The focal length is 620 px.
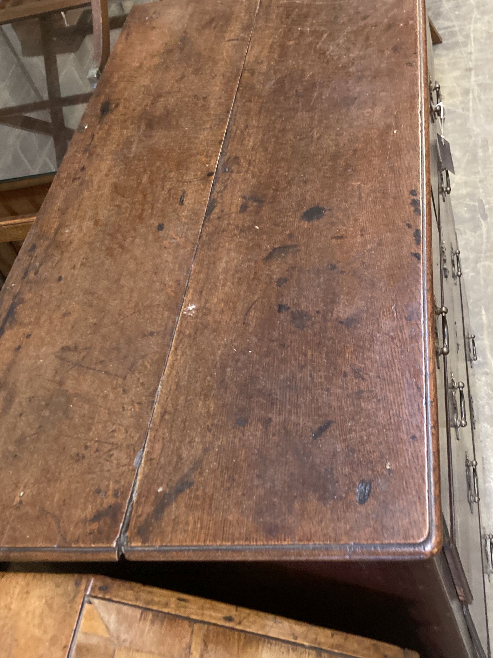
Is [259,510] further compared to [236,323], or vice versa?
[236,323]

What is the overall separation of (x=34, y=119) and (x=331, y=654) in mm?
1724

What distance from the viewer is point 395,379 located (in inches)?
29.6

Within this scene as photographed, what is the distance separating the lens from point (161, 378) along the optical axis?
2.85 feet

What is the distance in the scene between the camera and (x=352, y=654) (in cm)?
79

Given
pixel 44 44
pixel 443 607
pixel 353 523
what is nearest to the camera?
pixel 353 523

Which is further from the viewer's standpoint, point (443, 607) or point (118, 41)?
point (118, 41)

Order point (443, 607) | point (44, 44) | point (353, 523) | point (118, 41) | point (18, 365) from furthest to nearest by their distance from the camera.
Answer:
point (44, 44), point (118, 41), point (18, 365), point (443, 607), point (353, 523)

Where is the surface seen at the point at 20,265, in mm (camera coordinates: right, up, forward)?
(-413, 117, 1135)

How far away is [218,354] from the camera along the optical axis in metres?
0.86

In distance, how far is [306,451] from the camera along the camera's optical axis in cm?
73

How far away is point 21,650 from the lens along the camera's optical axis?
2.44ft

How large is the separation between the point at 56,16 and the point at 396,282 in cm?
201

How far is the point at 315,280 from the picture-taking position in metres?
0.89

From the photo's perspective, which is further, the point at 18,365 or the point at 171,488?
the point at 18,365

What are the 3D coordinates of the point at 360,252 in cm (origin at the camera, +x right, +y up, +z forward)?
(16, 11, 89)

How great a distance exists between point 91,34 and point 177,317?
161 centimetres

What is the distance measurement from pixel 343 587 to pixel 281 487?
245 millimetres

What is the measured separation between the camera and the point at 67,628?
2.42ft

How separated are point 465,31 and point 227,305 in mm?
2477

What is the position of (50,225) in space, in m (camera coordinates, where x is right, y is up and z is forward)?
(-0.37, 0.20, 1.17)

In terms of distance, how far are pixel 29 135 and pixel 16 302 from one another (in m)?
0.99

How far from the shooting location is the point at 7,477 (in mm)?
859
